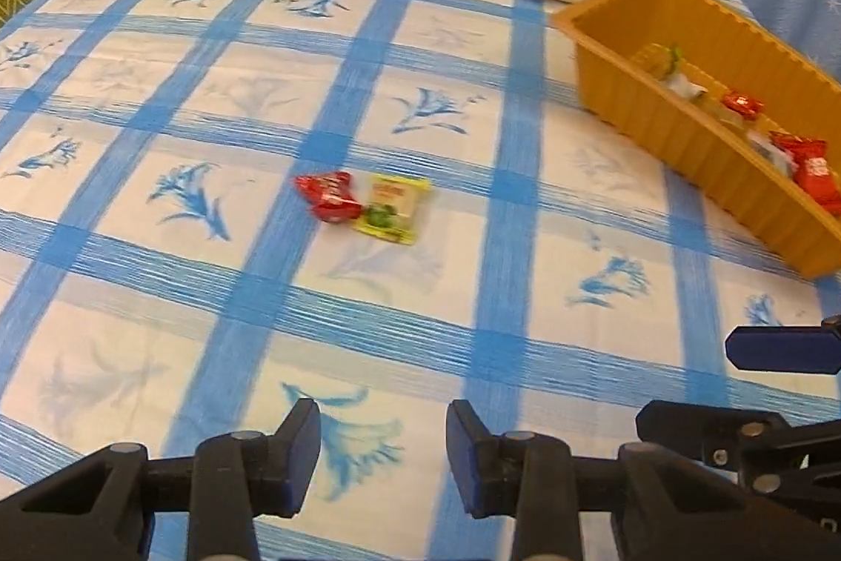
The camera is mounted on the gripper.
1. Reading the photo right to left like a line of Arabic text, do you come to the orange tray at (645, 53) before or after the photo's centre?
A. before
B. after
A
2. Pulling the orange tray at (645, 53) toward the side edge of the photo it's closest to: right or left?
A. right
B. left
A
